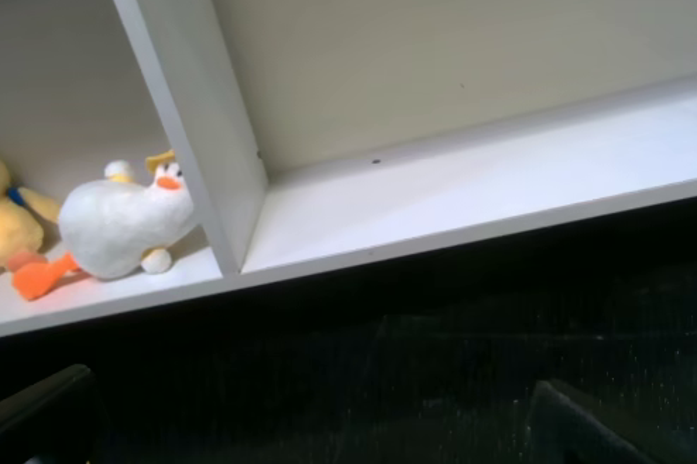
- From the camera's view, which side of the gripper, right or left, is the same side the white duck is on?
= left
- In a left-right flipped copy of this image, is the gripper to the left or right of the white duck?
= left
